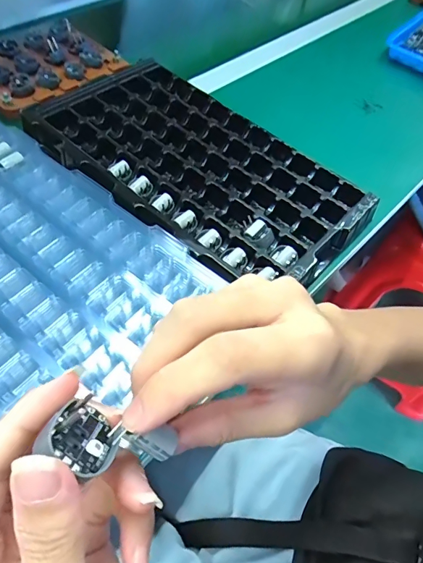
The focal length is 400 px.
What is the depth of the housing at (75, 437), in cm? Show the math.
Endpoints: (91, 394), (45, 455)
Real size ~ 2.8 cm
Apparent size = sqrt((91 - 45)**2 + (455 - 394)**2) = 76 px
Distance = focal length * real size / apparent size = 400 * 2.8 / 76 = 14.7 cm
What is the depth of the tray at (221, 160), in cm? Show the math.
Endpoints: (62, 96), (334, 259)
Real size ~ 35.5 cm
Apparent size = sqrt((334 - 62)**2 + (259 - 96)**2) = 317 px
Distance = focal length * real size / apparent size = 400 * 35.5 / 317 = 44.8 cm
